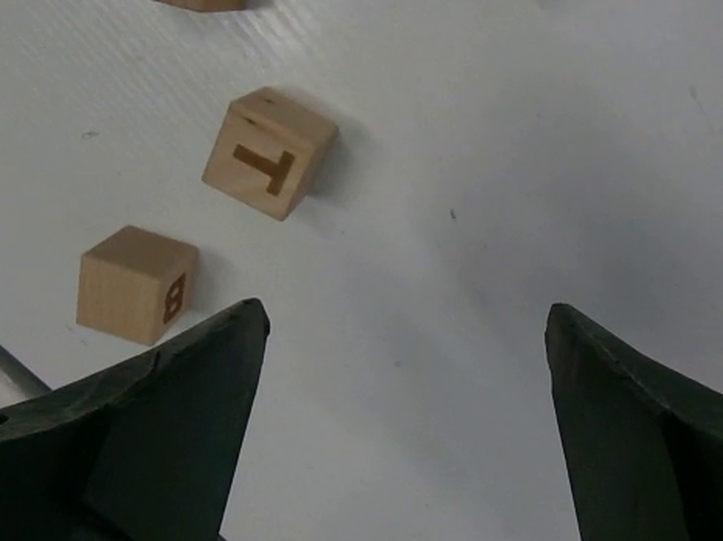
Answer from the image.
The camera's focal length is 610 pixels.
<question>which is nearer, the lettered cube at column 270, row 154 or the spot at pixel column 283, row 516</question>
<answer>lettered cube at column 270, row 154</answer>
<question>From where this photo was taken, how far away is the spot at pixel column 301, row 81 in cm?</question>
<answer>20.9</answer>
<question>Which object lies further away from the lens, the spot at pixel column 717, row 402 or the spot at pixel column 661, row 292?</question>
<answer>spot at pixel column 661, row 292</answer>
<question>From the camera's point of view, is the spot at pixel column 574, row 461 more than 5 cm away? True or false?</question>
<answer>true</answer>
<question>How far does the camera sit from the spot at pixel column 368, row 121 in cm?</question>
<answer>21.1</answer>
